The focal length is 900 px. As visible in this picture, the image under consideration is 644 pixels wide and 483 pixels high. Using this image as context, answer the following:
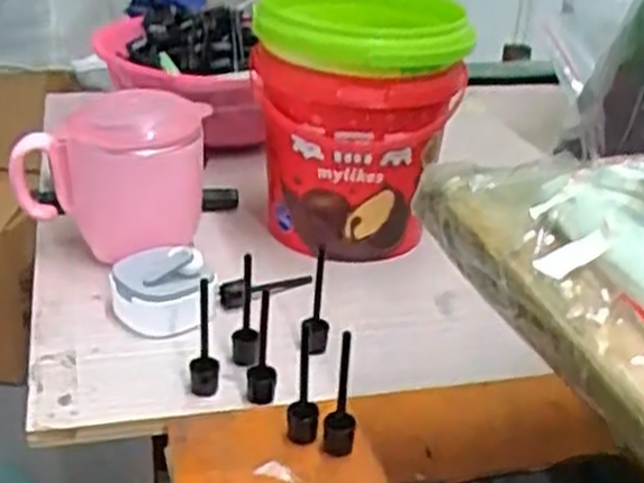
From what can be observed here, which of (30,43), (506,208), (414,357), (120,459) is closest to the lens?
(506,208)

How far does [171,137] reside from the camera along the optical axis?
52.0 centimetres

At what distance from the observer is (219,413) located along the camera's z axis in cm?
44.1

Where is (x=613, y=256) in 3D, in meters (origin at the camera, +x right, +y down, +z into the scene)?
(0.095, 0.005, 0.290)

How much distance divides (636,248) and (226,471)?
0.205 m

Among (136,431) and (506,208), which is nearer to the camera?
(506,208)

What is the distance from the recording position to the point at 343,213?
0.565 meters

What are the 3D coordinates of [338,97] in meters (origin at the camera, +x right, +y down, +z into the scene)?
(0.010, -0.083, 0.521)

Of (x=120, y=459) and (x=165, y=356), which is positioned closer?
(x=165, y=356)

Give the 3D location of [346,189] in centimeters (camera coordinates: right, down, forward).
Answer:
(1.5, -3.2, 54.8)

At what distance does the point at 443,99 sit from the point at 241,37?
227 mm

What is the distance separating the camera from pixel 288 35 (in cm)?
52.2

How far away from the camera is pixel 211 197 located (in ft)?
2.033

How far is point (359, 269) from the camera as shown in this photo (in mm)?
583

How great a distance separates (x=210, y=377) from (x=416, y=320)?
139mm

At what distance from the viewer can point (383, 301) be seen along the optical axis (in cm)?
54.0

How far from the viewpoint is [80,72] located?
3.774 ft

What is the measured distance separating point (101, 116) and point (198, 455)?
0.217m

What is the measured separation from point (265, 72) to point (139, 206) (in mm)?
115

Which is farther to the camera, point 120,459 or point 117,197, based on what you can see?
point 120,459

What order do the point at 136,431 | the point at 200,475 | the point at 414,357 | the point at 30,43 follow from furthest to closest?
the point at 30,43 > the point at 414,357 > the point at 136,431 > the point at 200,475

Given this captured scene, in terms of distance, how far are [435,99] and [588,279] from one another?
10.81 inches

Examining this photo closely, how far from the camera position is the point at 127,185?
1.773 feet
